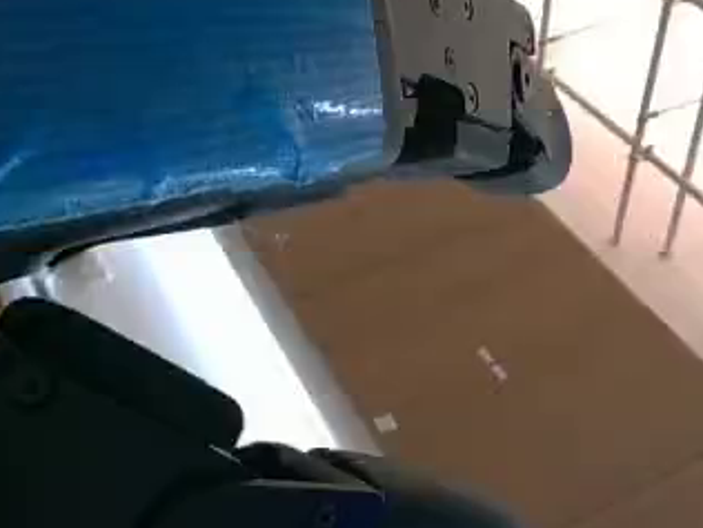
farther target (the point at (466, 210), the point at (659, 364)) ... The point at (466, 210).
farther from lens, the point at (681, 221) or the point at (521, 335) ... The point at (681, 221).
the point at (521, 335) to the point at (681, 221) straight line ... 3.1 ft.
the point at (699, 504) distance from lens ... 6.5 ft.
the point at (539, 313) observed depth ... 8.1 ft.
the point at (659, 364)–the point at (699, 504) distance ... 1.4 ft.
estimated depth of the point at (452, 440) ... 7.2 ft.
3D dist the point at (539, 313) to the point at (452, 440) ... 1.6 ft.
